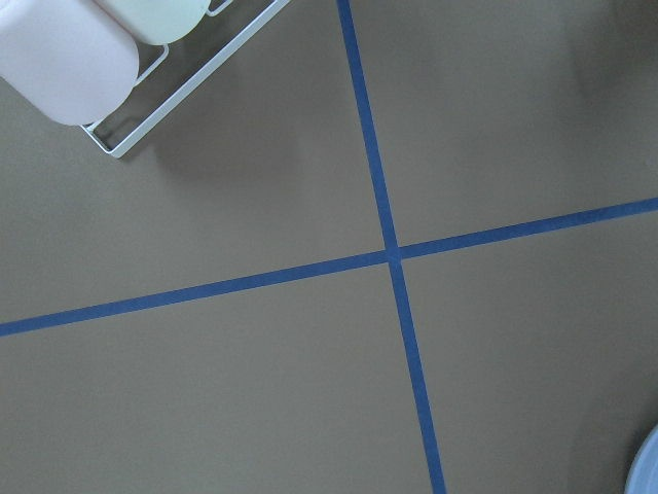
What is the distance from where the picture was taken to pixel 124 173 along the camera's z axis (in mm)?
390

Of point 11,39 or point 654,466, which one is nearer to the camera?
point 11,39

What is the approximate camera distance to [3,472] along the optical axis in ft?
1.235

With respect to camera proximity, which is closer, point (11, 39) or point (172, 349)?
point (11, 39)

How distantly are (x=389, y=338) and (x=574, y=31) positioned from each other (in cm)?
28.5

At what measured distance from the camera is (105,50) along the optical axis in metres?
0.286

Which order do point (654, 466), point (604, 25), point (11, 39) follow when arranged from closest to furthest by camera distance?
point (11, 39) → point (654, 466) → point (604, 25)

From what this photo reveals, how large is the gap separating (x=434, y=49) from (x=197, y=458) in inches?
14.66

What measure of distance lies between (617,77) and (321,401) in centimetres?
34.4

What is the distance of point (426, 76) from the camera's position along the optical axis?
15.09 inches

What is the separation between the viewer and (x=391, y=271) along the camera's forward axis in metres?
0.373

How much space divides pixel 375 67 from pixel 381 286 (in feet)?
0.578

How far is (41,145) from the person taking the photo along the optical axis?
1.297 feet

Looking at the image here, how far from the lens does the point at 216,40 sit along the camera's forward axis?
392 millimetres

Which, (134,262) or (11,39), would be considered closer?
(11,39)

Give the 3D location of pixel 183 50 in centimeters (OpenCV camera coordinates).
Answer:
(-12.0, -16.3, 39.2)

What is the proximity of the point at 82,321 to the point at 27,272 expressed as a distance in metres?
0.062

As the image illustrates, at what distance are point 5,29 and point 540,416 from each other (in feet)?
1.393

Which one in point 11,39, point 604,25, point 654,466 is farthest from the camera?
point 604,25

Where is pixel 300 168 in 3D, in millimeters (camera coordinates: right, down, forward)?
(-23, -65, 383)

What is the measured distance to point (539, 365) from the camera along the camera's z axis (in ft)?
1.189

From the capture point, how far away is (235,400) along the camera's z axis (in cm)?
37.2

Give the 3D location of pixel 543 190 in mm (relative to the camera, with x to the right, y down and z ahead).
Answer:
(166, -46, 372)
